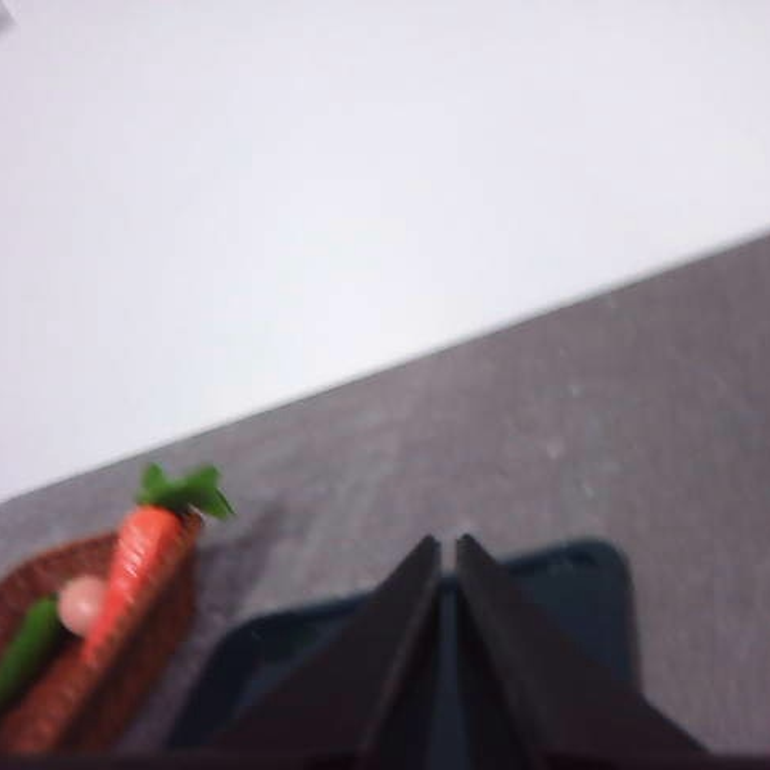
What's the distance between the gripper's fingertips and the black tray near (560, 584)? Answer: Measured at the fingertips, my distance to the black tray near (560, 584) is 291 mm.
